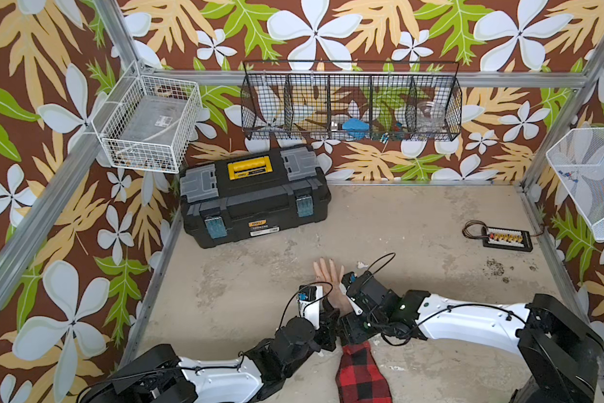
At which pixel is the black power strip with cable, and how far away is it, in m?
(507, 239), 1.070 m
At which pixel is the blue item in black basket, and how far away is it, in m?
(357, 129), 0.958 m
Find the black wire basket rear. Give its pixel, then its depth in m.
(314, 101), 0.995 m
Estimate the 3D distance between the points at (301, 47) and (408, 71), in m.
0.29
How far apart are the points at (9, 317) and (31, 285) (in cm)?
5.7
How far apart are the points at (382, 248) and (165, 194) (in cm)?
70.0
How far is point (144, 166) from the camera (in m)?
0.82
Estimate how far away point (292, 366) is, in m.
0.69
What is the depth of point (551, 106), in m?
1.04
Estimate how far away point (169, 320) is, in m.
0.93
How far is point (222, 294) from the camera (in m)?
0.97
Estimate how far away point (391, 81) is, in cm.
93.9
